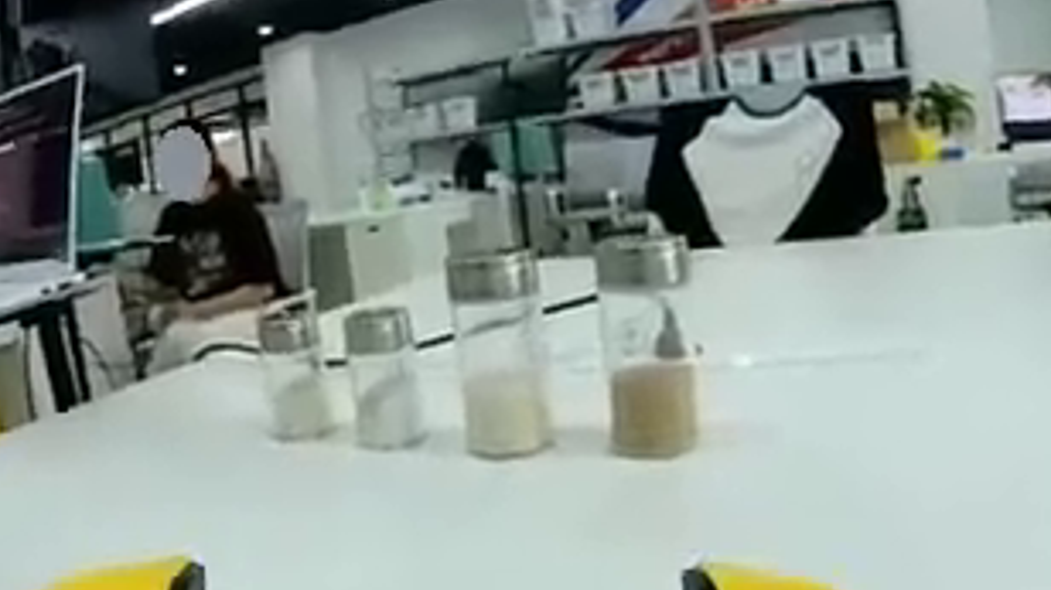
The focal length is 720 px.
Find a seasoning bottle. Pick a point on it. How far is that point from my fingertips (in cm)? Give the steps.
Where the fingertips would meet: at (501, 542), depth ≈ 12.8 cm
Seasoning bottle: at (643, 274), depth ≈ 37.6 cm
Forward = object depth − fingertip depth = 37.6 − 12.8 = 24.8 cm
Right of the fingertips ≈ 9.7 cm
Down from the fingertips ≈ -4.1 cm
Total distance = √(forward² + right² + down²) = √(24.8² + 9.7² + (-4.1)²) = 26.9 cm
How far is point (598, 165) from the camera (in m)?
5.24
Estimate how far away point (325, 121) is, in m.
5.57
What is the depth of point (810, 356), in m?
0.50
